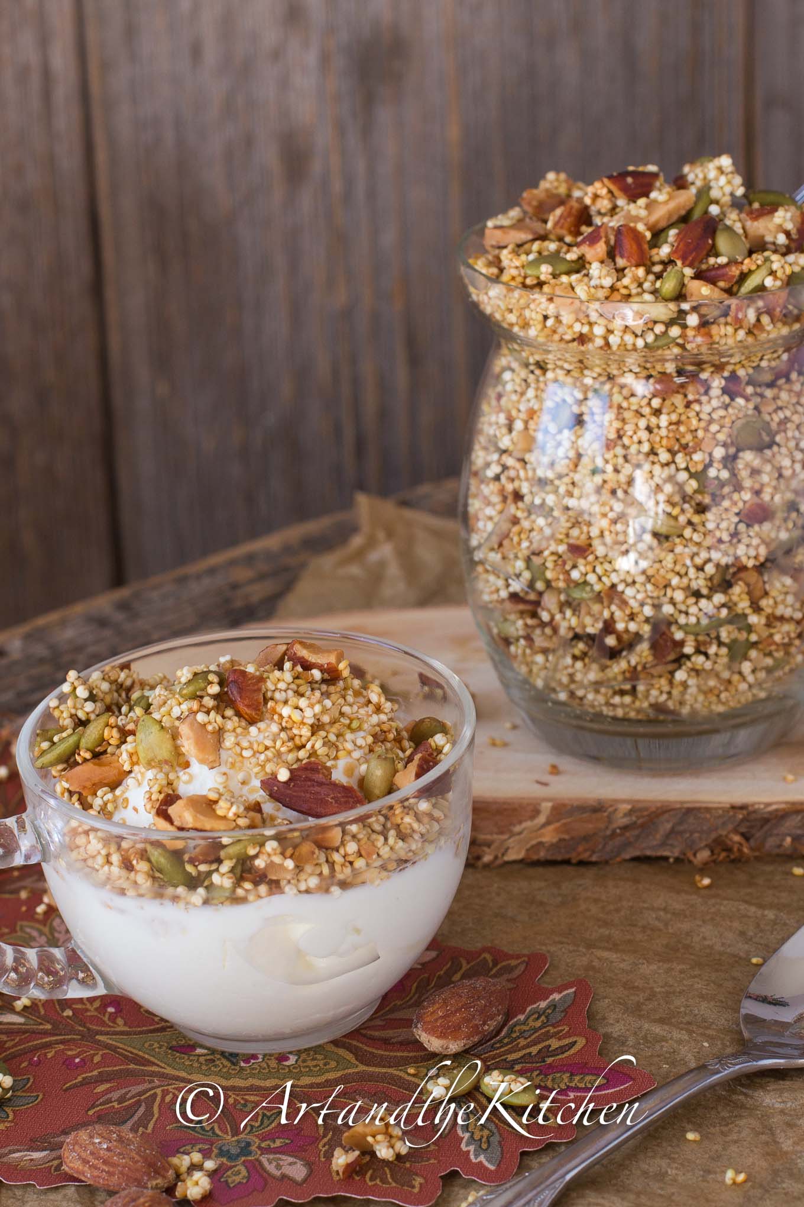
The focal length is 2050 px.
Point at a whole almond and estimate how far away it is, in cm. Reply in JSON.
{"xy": [116, 1159], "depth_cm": 42.4}
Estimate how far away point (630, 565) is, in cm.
50.9
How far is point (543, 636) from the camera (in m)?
0.531
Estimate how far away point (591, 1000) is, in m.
0.476
